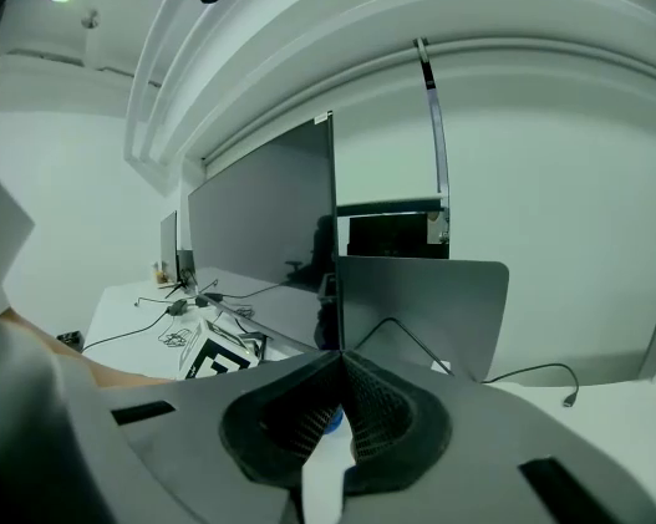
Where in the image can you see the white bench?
(620, 426)

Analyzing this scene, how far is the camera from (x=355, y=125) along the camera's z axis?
65.5cm

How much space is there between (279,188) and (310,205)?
0.076 meters

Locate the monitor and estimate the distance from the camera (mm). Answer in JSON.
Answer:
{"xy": [264, 215], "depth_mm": 330}

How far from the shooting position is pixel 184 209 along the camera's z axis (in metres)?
1.408

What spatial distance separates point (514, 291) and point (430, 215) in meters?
0.369

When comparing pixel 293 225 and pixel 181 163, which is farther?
pixel 181 163

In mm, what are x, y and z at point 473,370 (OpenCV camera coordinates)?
(274, 209, 270)

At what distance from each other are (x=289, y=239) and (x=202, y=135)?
57.00 inches

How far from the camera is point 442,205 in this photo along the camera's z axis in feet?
1.739

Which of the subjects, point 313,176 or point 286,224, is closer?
point 313,176

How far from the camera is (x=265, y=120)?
94.5 cm

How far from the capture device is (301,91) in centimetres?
75.4

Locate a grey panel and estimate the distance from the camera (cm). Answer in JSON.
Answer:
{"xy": [440, 314], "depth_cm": 29.7}

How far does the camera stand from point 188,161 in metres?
1.373

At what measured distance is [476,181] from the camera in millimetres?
446

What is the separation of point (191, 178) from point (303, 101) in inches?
49.85

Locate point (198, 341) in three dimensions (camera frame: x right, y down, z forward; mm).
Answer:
(-130, 79, 161)

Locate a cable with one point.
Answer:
(569,400)

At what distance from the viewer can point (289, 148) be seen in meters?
0.269

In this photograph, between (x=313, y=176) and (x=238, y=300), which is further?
(x=238, y=300)
